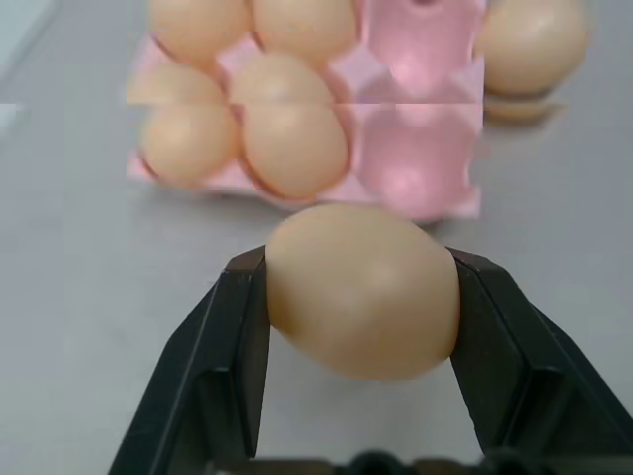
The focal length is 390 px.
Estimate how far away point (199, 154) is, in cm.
14.1
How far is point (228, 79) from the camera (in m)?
0.161
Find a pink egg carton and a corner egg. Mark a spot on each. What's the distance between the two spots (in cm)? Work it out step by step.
Pink egg carton: pixel (407, 88), depth ≈ 17.3 cm
Corner egg: pixel (295, 142), depth ≈ 13.6 cm
Difference across the image ≈ 5.9 cm
Depth difference = 17.3 - 13.6 = 3.7 cm
Straight-line distance = √(difference across the image² + depth difference²) = √(5.9² + 3.7²) = 7.0 cm
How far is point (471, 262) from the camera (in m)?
0.085
